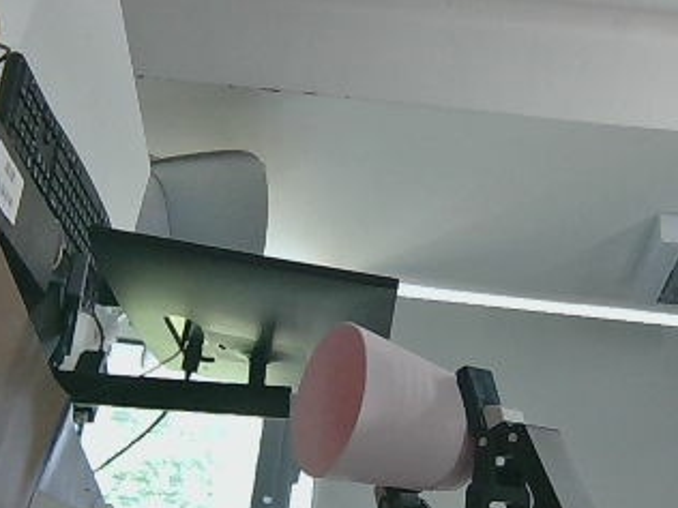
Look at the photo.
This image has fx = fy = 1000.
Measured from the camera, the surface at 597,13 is 2.53 m away.
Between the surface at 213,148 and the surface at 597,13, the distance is 1.02 m.
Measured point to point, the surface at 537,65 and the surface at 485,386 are 2.04 m apart.
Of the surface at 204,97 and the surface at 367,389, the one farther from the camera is the surface at 204,97.
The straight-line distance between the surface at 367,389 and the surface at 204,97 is 2.03 m.
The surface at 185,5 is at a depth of 2.51 m.
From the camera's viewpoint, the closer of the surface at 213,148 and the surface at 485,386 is the surface at 485,386.
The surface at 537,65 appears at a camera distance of 2.44 m.
